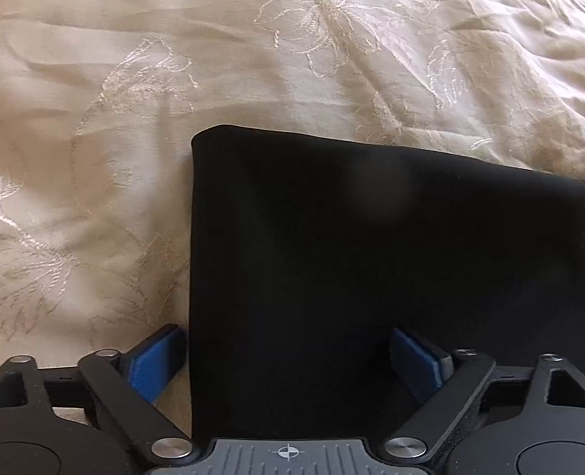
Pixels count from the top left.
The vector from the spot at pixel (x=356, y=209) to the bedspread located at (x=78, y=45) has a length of 14.9cm.
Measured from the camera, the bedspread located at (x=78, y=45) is 15.2cm away.
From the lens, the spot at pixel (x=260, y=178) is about 14.3cm away.
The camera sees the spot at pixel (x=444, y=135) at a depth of 18.6cm.
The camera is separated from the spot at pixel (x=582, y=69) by 25.2cm.
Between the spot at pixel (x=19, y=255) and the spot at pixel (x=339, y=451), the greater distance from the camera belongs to the spot at pixel (x=19, y=255).
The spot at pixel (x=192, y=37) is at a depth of 16.5cm.
